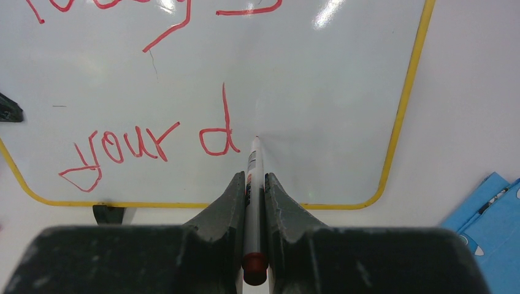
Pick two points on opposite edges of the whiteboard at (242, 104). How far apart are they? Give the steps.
Physical size ≈ 33.0 cm
Endpoints: (19, 104), (406, 104)
Size in pixels = 406 - 19 = 387 px
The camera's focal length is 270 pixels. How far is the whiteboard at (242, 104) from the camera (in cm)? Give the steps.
Distance from the camera = focal length * physical size / size in pixels = 270 * 33.0 / 387 = 23.0 cm
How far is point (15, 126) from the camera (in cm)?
23.9
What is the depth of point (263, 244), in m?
0.091
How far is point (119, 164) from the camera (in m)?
0.254
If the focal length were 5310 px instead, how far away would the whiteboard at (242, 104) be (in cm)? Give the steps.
Distance from the camera = focal length * physical size / size in pixels = 5310 * 33.0 / 387 = 452.8 cm
